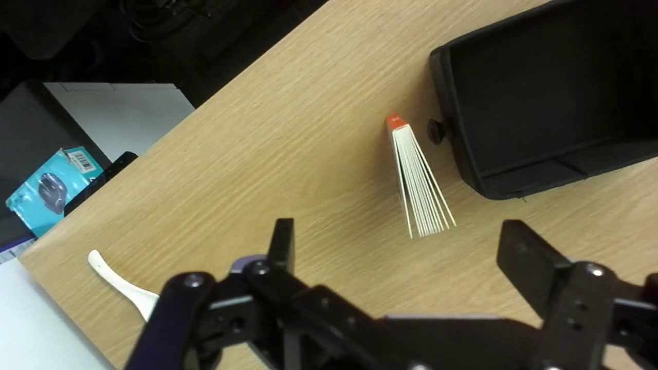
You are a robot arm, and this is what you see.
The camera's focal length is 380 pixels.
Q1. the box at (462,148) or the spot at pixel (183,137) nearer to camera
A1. the box at (462,148)

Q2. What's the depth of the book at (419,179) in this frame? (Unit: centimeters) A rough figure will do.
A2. 28cm

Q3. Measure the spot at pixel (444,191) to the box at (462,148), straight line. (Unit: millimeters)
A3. 72mm

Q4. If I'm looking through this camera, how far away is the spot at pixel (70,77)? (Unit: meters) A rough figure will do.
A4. 0.82m

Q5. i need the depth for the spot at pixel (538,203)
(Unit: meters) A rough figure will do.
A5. 0.37m

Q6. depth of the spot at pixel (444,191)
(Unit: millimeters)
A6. 379mm

